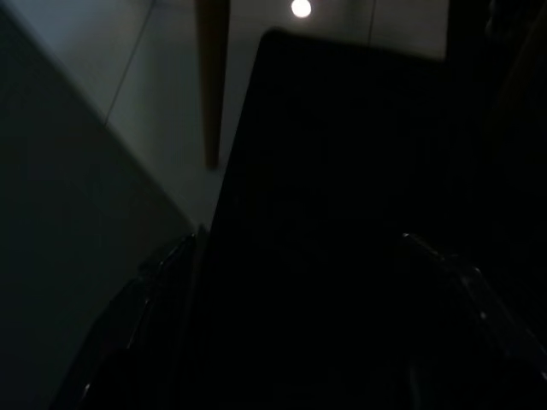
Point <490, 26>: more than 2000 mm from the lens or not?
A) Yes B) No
B)
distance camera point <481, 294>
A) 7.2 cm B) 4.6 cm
A)
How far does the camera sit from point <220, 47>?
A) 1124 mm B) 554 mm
B)
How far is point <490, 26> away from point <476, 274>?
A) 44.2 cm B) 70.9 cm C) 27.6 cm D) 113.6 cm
D)
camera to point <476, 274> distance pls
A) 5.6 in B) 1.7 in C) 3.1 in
C)
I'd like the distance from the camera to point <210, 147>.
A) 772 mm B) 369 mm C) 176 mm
A)
